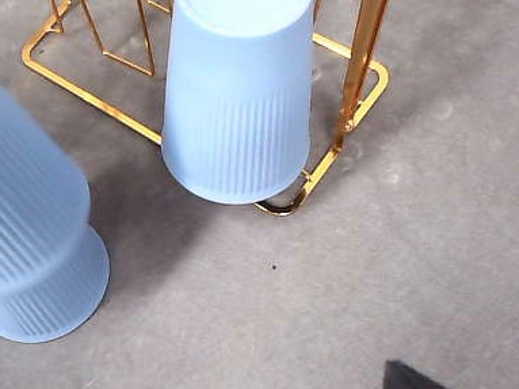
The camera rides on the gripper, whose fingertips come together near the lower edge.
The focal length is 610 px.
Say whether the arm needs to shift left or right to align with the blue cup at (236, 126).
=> right
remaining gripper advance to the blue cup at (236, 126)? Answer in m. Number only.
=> 0.149
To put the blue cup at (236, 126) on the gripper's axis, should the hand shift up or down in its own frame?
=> up
